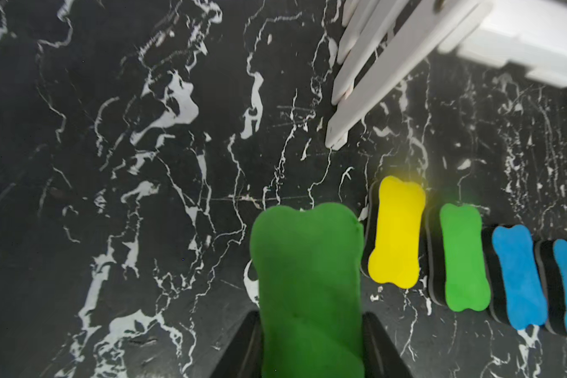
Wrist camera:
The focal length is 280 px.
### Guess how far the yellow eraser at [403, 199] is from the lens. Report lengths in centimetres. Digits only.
20.7

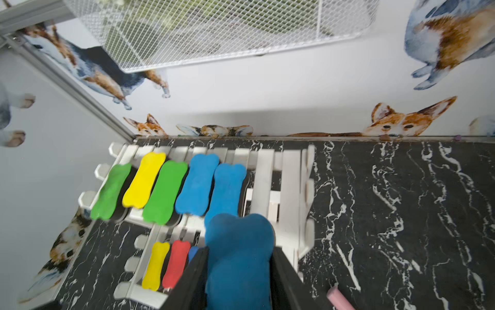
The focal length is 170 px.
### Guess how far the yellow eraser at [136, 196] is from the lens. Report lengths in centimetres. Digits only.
20.9

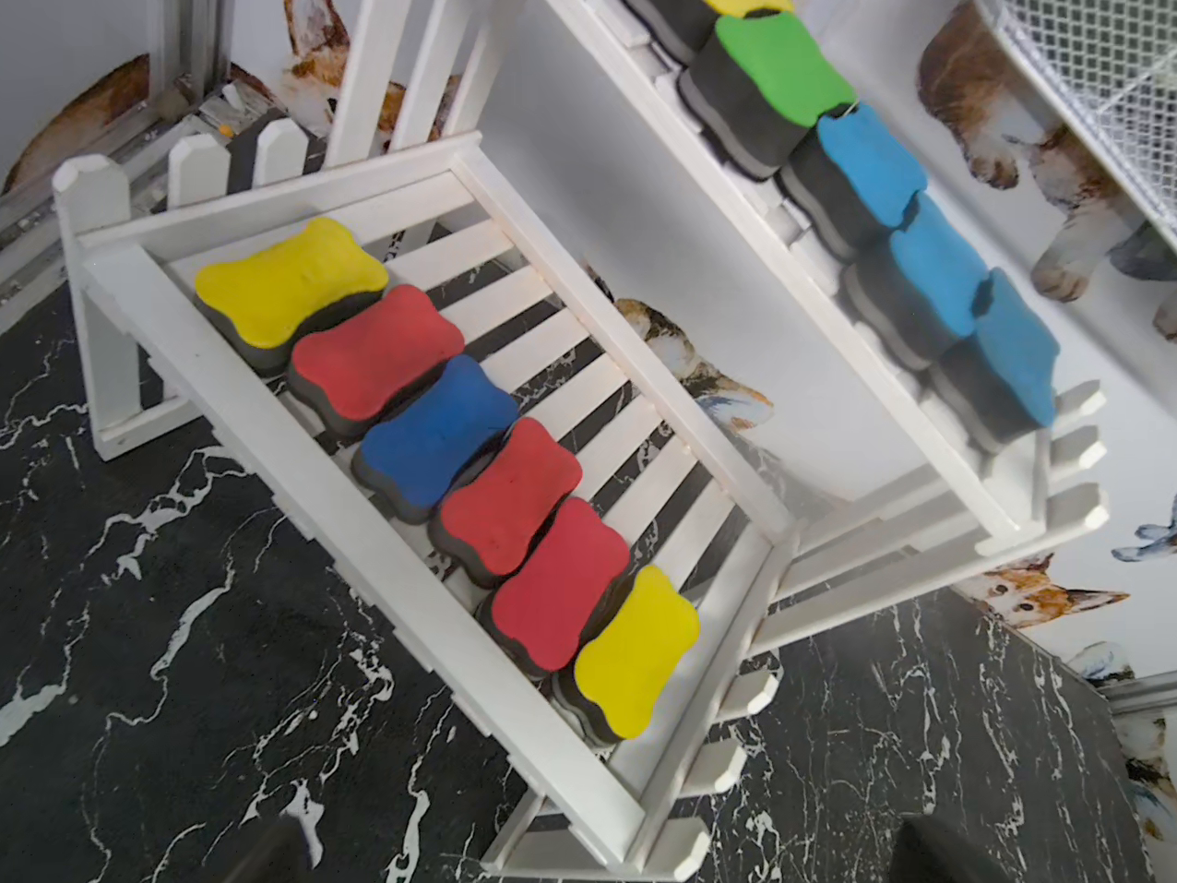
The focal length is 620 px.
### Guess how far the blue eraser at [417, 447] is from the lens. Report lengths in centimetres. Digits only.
23.8

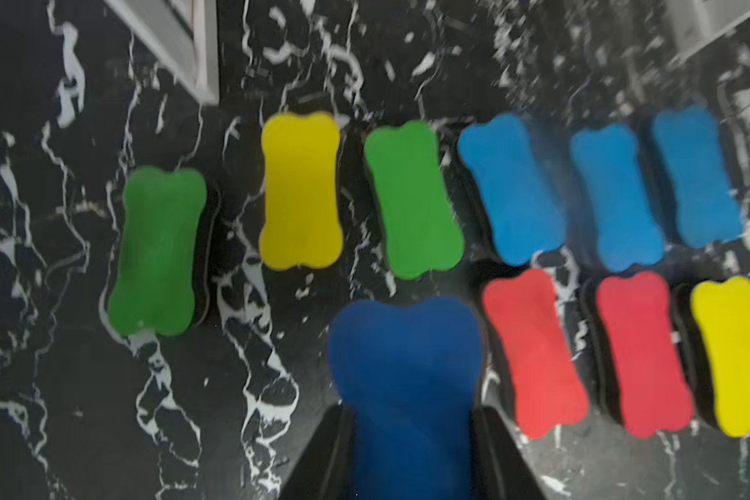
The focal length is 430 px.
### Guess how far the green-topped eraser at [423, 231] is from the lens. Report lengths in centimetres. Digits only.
21.1

